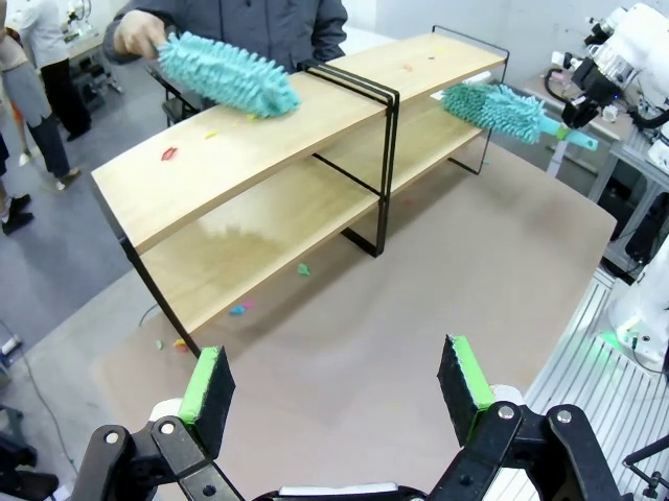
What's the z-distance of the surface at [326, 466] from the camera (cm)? About 52.0 cm
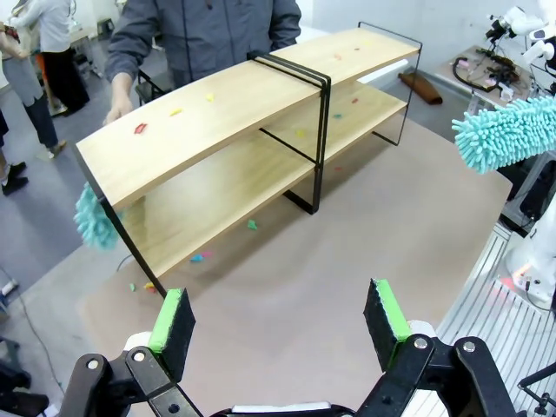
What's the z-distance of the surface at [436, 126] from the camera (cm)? About 256.9 cm
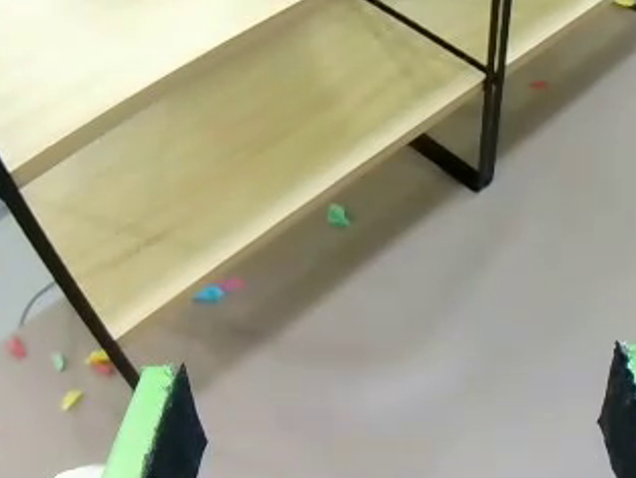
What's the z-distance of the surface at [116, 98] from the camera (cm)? About 40.0 cm
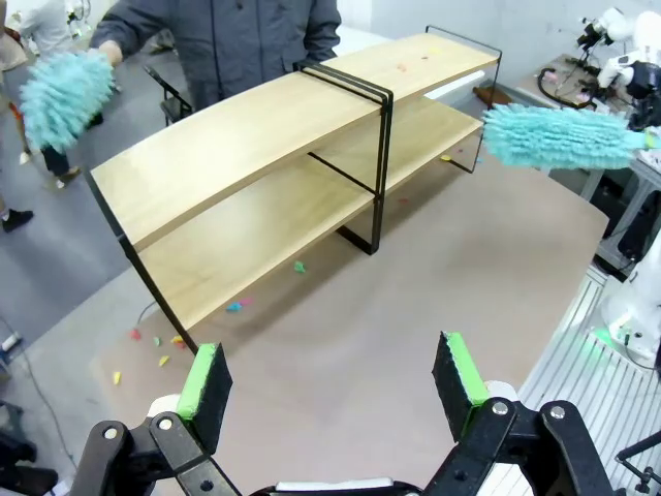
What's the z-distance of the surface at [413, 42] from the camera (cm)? About 73.7 cm
